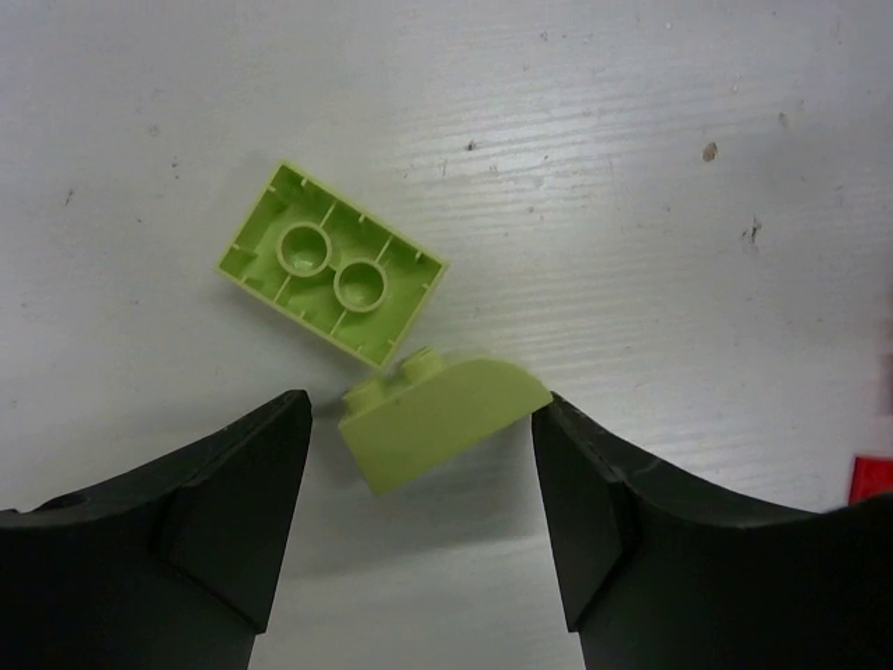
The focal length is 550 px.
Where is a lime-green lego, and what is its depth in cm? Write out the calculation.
Position in the image: (309, 251)
Endpoints: (250, 216), (414, 317)
Apparent span = sqrt((414 - 250)^2 + (317 - 216)^2) = 193 px
True span ≈ 4.5 cm
Distance = focal length * true span / apparent span = 550 * 4.5 / 193 = 12.8 cm
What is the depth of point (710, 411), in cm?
16.4
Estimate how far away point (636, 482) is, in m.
0.084
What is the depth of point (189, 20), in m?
0.145
